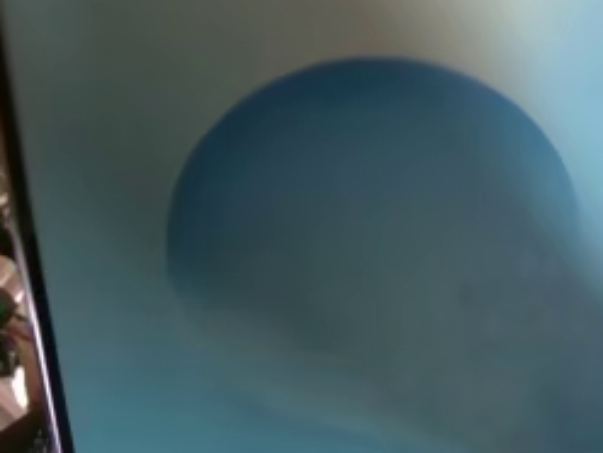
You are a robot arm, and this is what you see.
the point at (256, 183) z-depth - 0.08 m.
estimated depth of the point at (295, 130) - 0.08 m.
measured distance the point at (290, 32) to the point at (295, 130) - 0.01 m.
the point at (502, 339) camera range - 0.09 m.
